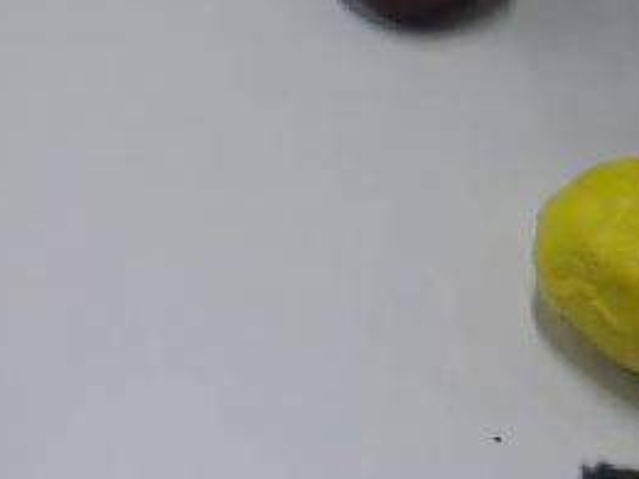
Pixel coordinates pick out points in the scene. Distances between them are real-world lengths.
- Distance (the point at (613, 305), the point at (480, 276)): 6.3 centimeters
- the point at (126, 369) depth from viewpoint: 39.0 centimeters
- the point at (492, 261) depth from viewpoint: 43.1 centimeters
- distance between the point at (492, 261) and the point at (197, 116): 12.6 centimeters
